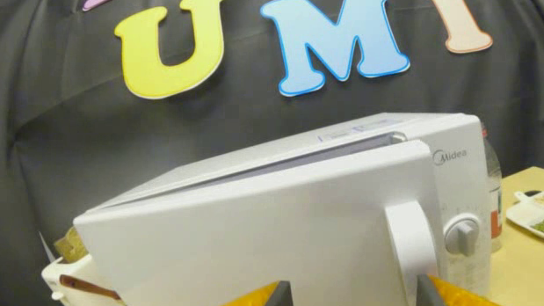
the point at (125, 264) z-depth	8.5 in
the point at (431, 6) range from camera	26.2 in
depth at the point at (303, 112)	28.4 in
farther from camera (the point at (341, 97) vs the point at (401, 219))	The point at (341, 97)
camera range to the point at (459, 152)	7.8 in
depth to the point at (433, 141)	7.8 in
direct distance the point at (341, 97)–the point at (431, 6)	18.3 in
